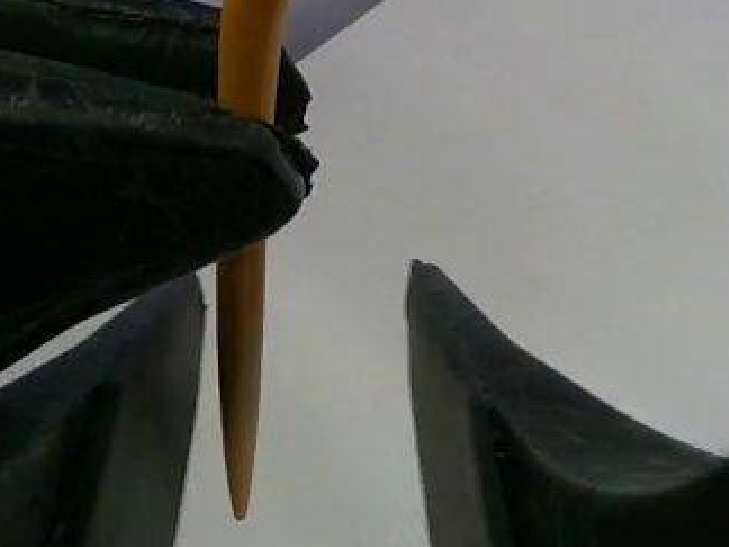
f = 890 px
- deeper object, point <102, 536> vs point <595, 302>: Point <595, 302>
- extra depth of point <543, 73> over point <158, 122>: 40.2 centimeters
- point <25, 449> z-depth: 7.8 centimeters
- point <75, 415> observed depth: 8.7 centimeters
- point <104, 471> z distance from camera: 8.5 centimeters
